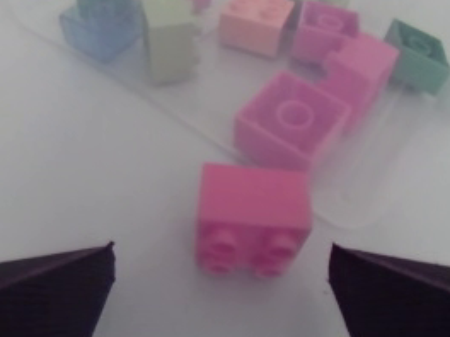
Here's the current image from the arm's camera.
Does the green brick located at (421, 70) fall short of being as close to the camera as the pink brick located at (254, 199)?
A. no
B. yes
B
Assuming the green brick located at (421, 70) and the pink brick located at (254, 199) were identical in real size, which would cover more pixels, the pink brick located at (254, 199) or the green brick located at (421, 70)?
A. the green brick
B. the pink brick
B
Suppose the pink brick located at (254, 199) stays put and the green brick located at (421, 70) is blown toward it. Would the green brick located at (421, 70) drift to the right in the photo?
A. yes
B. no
B
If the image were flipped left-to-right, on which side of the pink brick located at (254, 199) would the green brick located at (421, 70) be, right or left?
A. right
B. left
B
